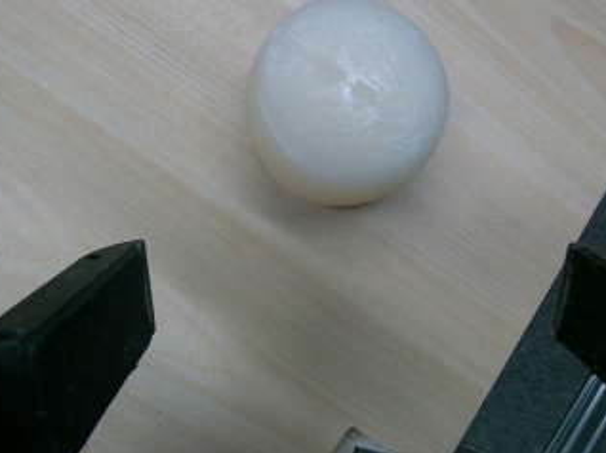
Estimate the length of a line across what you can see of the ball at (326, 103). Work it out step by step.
True size ≈ 6.2 cm
Edge pixels: (248, 103), (448, 103)
Size in the image = 448 − 248 = 200 px
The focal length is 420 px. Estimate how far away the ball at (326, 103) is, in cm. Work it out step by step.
Depth = focal length × true size / size in the image = 420 × 6.2 / 200 = 13.0 cm
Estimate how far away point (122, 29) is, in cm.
15.4
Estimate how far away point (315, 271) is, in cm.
15.8
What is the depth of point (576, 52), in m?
0.18
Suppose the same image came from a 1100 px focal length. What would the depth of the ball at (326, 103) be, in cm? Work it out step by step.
Depth = focal length × true size / size in the image = 1100 × 6.2 / 200 = 34.1 cm
